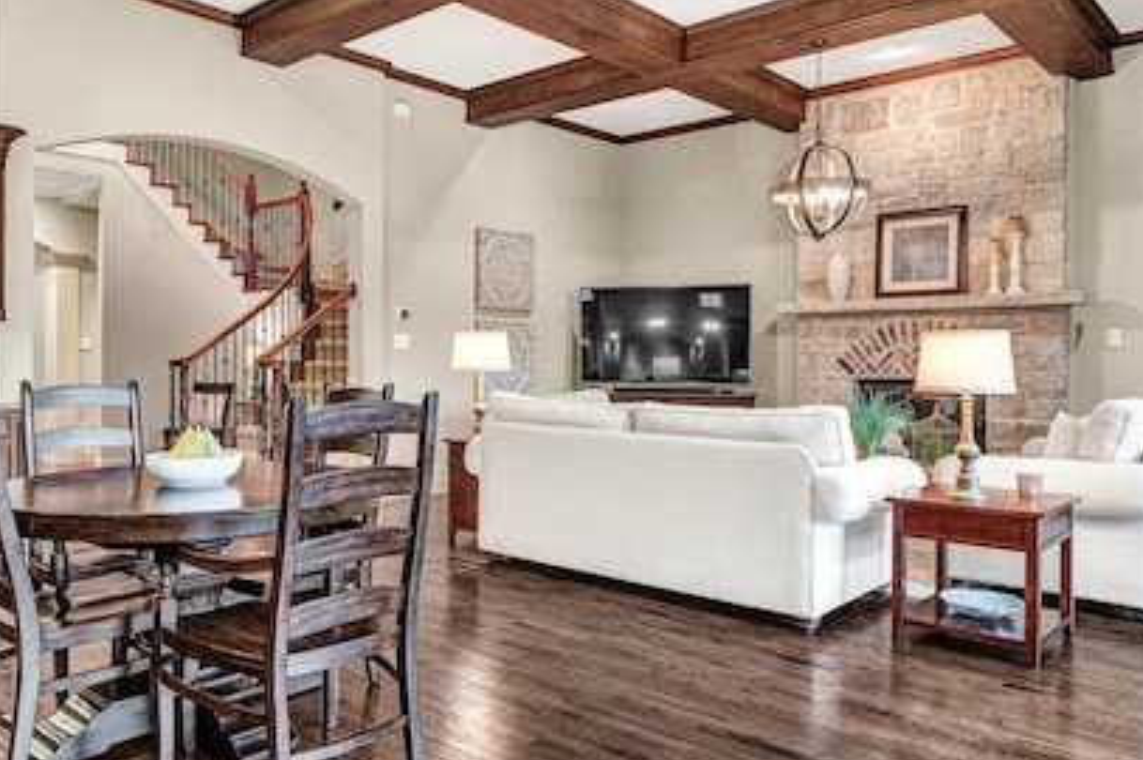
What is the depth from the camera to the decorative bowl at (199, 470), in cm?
267.2
